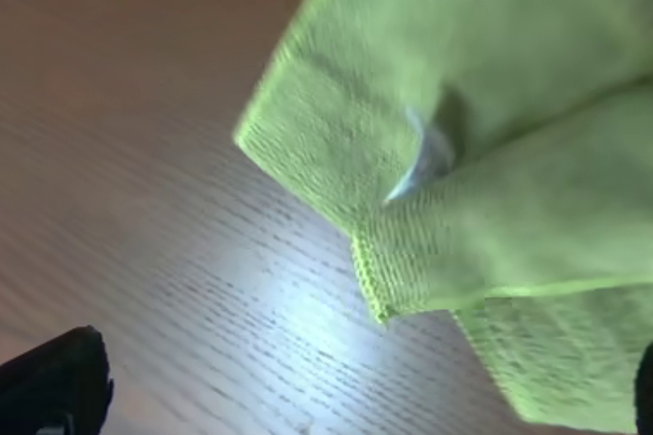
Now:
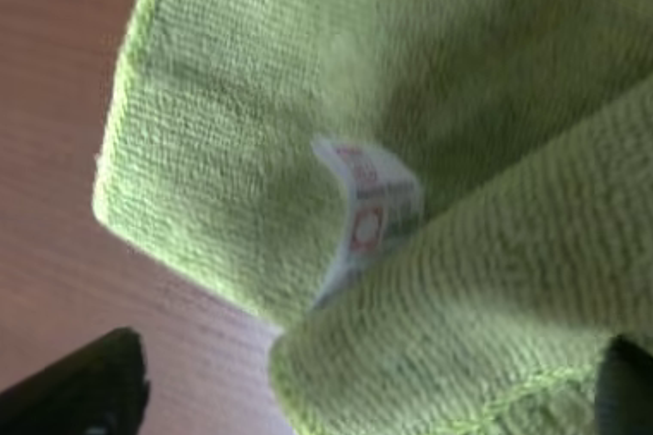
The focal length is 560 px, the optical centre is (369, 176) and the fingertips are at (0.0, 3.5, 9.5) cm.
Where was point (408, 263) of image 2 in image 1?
[449, 184]
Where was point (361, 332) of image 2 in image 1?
[416, 217]
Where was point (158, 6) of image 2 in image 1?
[309, 20]
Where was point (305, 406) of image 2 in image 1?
[369, 256]
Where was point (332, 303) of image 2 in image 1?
[400, 198]
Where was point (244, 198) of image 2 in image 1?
[340, 144]
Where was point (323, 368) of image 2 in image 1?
[388, 233]
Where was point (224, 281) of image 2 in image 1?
[315, 195]
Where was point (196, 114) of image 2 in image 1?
[322, 88]
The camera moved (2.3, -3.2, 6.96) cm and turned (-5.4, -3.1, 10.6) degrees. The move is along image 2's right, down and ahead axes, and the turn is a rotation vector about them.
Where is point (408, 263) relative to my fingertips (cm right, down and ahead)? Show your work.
Same point in image 1: (449, 184)
Lens distortion: small
Without the rotation = (449, 184) rotated by (5.4, 3.1, -10.6) degrees = (476, 113)
Disparity in y = 113 − 263 = -150 px
Pixels from centre = 113 − 176 = -63 px
Depth = (focal length × move down − pixels from centre × move ahead) / disparity = (560 × (-3.2) − (-63) × 6.96) / (-150) = (-1792 − (-438.48)) / (-150) = -1353.52 / (-150) = 9.0 cm
Right of the camera = (x − centre x) × depth / focal length = (408 − 369) × 9.0 / 560 = 0.6 cm
Down from the camera = (y − centre y) × depth / focal length = (263 − 176) × 9.0 / 560 = 1.4 cm
From the fingertips = (right, down, depth) − fingertips = (0.6, 1.4, 9.0) − (0.0, 3.5, 9.5) = (0.6, -2.1, -0.5) cm
Would closing now pinch that exact spot? no
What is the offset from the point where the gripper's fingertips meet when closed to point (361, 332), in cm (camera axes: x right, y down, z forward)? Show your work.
Same point in image 1: (416, 217)
Lens distortion: small
Without the rotation = (416, 217) rotated by (5.4, 3.1, -10.6) degrees = (448, 152)
Disparity in y = 152 − 332 = -180 px
Pixels from centre = 152 − 176 = -24 px
Depth = (focal length × move down − pixels from centre × move ahead) / disparity = (560 × (-3.2) − (-24) × 6.96) / (-180) = (-1792 − (-167.04)) / (-180) = -1624.96 / (-180) = 9.0 cm
Right of the camera = (x − centre x) × depth / focal length = (361 − 369) × 9.0 / 560 = -0.1 cm
Down from the camera = (y − centre y) × depth / focal length = (332 − 176) × 9.0 / 560 = 2.5 cm
From the fingertips = (right, down, depth) − fingertips = (-0.1, 2.5, 9.0) − (0.0, 3.5, 9.5) = (-0.1, -1.0, -0.5) cm
Would closing now pinch that exact spot? maybe
